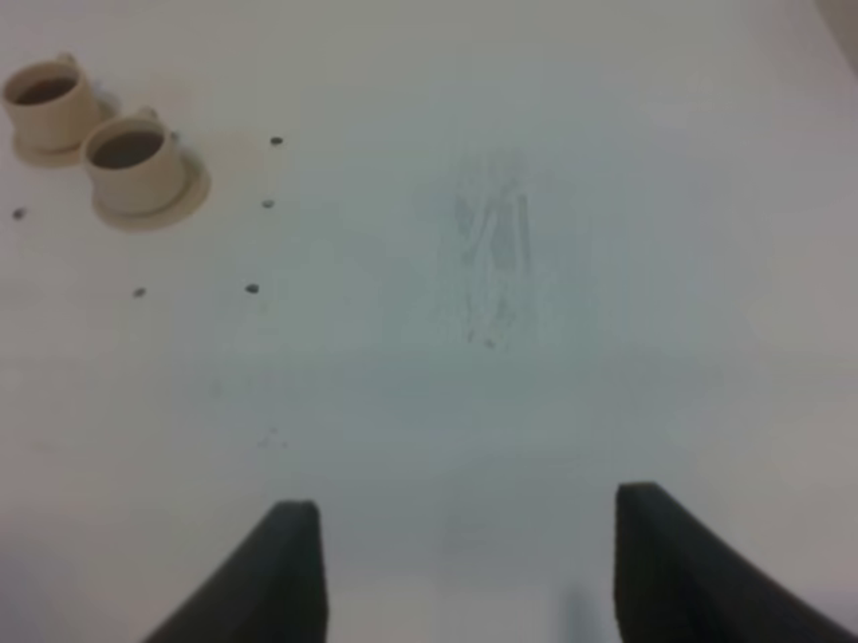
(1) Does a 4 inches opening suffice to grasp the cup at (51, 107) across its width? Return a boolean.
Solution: true
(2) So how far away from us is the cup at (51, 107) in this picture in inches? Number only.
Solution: 21.3
